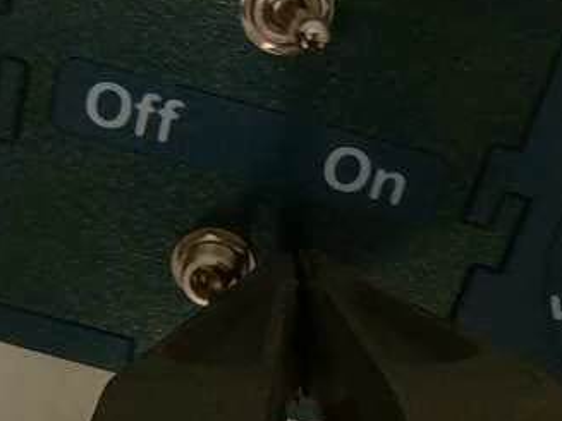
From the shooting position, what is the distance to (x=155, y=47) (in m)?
0.132

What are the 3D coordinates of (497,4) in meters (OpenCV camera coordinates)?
(0.038, -0.037, 0.128)

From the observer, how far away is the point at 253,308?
10.9 cm

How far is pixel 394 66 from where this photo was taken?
0.435 ft

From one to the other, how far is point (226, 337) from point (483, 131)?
67 millimetres

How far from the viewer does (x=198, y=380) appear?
8.6cm

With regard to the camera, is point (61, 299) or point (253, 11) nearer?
point (253, 11)

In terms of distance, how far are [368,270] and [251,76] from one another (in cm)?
4.6

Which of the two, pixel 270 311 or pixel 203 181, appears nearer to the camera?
pixel 270 311

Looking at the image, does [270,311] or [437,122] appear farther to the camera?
[437,122]

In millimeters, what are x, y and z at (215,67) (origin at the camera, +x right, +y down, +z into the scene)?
(-12, -27, 133)

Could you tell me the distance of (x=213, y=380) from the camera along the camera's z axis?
0.086m

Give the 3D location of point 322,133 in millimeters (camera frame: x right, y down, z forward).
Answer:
(8, -15, 138)

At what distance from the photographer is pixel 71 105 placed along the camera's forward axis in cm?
13.6

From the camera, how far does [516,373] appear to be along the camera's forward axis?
3.39 inches

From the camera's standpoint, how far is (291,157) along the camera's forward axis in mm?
140

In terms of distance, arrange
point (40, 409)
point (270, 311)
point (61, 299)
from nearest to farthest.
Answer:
point (270, 311) < point (61, 299) < point (40, 409)

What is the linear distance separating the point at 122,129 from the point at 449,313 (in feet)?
0.247

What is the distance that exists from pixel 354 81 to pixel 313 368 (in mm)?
52

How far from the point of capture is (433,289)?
150mm

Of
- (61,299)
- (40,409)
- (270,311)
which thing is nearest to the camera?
(270,311)

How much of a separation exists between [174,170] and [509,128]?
0.064 metres

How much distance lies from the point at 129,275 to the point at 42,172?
0.027 meters
